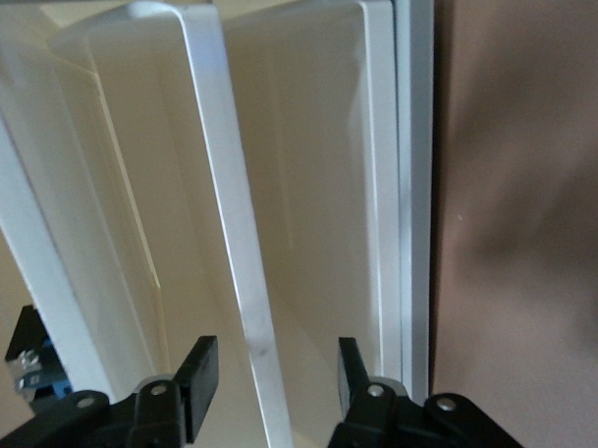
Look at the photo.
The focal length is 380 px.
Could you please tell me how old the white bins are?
I'm sorry, but their age can't be told from the photo.
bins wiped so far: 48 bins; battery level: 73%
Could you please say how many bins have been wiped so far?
48 bins
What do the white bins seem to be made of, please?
They seem to be made of smooth, molded plastic.
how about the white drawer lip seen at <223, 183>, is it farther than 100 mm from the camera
yes
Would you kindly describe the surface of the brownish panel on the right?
It looks mostly plain and smooth, with soft, darker shading across it.
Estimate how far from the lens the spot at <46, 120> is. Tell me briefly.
Its depth is about 152 mm.
